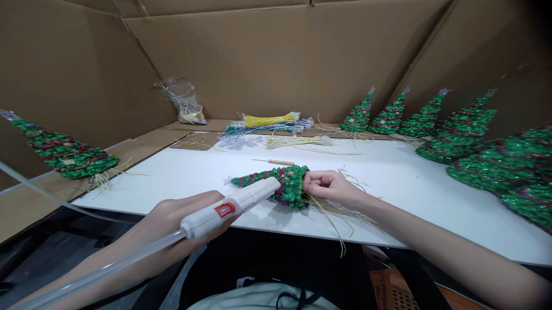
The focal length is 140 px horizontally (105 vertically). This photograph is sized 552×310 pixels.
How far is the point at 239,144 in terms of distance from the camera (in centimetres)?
46.9

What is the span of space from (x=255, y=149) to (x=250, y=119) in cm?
21.2

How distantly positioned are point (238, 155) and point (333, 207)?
303 mm

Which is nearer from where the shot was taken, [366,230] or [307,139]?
[366,230]

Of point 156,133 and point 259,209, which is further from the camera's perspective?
point 156,133

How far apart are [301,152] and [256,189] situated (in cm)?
30.5

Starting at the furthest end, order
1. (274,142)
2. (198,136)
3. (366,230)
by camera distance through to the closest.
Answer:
(198,136), (274,142), (366,230)

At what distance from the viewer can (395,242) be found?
204 millimetres

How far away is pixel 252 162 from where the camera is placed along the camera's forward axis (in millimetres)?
379

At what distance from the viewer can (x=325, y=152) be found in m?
0.42

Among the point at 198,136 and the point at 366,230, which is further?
the point at 198,136

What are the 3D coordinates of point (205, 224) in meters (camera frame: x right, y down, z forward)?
(-0.049, 0.064, 0.095)

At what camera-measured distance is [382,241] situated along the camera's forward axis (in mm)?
206

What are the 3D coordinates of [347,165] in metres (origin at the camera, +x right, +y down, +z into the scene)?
(0.194, 0.034, 0.361)

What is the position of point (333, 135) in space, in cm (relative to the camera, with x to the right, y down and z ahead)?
(22.5, -10.6, 51.7)

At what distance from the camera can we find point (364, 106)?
1.599 ft

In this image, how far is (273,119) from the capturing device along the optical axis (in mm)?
562

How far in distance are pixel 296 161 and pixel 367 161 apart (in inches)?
7.83

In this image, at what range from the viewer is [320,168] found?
0.35 meters

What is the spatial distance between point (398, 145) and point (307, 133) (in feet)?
1.00

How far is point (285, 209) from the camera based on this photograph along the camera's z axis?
255 mm

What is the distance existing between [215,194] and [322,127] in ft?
1.75

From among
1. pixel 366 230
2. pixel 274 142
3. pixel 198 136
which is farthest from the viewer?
pixel 198 136
